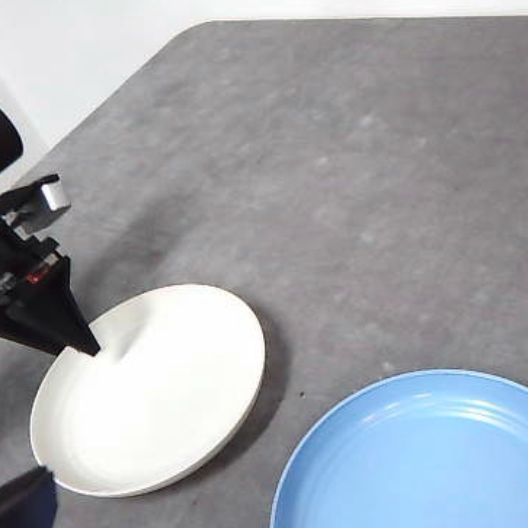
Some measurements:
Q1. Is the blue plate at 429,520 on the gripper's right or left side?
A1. right

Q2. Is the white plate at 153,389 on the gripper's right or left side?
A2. left

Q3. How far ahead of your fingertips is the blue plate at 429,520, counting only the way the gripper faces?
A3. 8.8 inches more.

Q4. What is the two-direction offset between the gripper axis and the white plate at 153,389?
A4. Move 4.6 inches to the left and 6.7 inches down.

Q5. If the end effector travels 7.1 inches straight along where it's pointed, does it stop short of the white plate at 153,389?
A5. Yep

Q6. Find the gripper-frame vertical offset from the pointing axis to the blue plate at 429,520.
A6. The up/down move of the end effector in its own frame that lines it up with the blue plate at 429,520 is 7.1 inches down.

